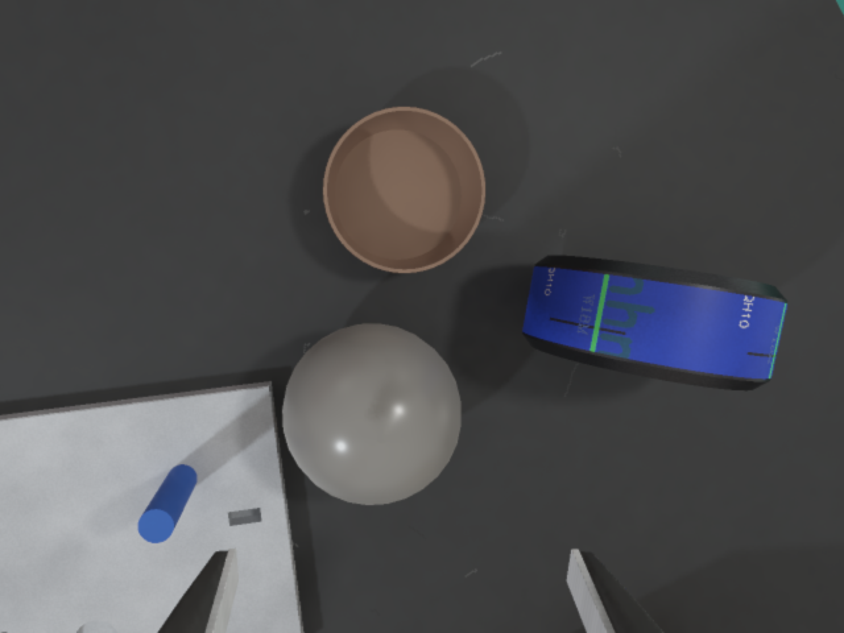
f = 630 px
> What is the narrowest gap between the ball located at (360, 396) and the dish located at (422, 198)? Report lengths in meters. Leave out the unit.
0.021
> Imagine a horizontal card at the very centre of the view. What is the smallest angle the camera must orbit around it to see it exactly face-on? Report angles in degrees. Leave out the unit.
12
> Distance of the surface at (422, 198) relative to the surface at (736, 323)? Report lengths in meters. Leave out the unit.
0.122
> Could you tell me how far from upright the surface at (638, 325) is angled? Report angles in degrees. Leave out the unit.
59
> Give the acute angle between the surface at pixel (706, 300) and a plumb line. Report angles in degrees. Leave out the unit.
80
